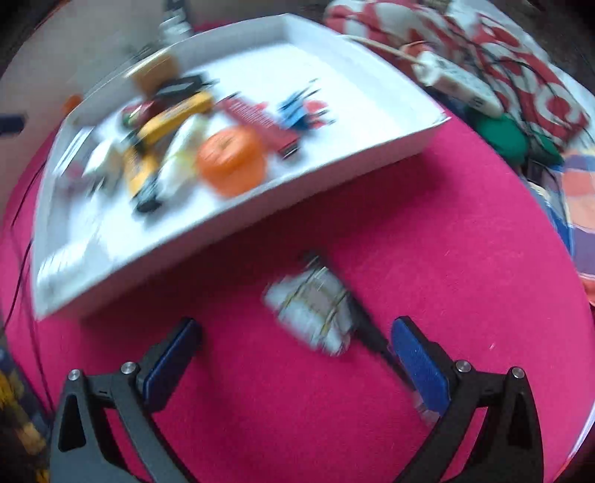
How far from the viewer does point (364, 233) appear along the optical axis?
0.12m

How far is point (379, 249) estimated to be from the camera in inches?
4.63

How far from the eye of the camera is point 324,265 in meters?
0.11

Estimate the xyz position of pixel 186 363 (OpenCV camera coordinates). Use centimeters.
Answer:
(-4.9, 5.1, 8.6)

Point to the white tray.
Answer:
(372, 56)

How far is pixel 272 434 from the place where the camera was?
87 millimetres

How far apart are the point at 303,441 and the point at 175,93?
26.4 centimetres

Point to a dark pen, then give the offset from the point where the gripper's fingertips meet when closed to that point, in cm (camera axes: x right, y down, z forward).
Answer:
(366, 327), offset (3.3, 0.0, -2.9)

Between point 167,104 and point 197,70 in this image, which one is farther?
point 197,70

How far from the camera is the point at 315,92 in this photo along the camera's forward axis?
6.27 inches

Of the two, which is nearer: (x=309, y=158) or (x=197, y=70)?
(x=309, y=158)

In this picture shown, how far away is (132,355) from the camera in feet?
0.32

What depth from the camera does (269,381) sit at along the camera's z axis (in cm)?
9.7

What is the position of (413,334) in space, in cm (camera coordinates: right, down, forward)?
(5.0, 3.6, 8.3)

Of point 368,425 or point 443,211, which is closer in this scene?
point 368,425

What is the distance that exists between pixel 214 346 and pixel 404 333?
91 mm

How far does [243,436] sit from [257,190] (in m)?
0.12

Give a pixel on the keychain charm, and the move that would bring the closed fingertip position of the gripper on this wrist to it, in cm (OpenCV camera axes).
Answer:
(311, 305), offset (0.6, -1.4, -3.6)

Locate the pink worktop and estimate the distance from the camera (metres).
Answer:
(409, 230), 0.121 metres

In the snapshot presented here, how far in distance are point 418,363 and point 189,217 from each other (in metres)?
0.14

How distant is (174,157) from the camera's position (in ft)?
0.38
